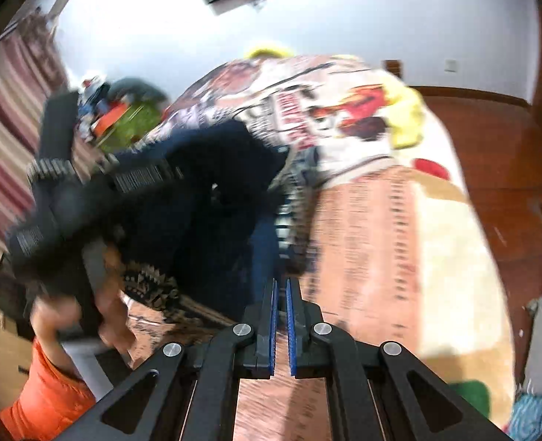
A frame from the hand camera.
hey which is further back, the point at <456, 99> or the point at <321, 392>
The point at <456, 99>
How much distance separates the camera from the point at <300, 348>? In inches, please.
2.8 in
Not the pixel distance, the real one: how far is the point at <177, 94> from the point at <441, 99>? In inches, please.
79.1 in
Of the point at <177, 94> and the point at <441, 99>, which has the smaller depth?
The point at <441, 99>
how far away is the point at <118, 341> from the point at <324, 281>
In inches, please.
7.6 in
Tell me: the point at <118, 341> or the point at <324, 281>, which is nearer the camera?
The point at <118, 341>
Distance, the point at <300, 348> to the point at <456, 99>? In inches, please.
74.4 in
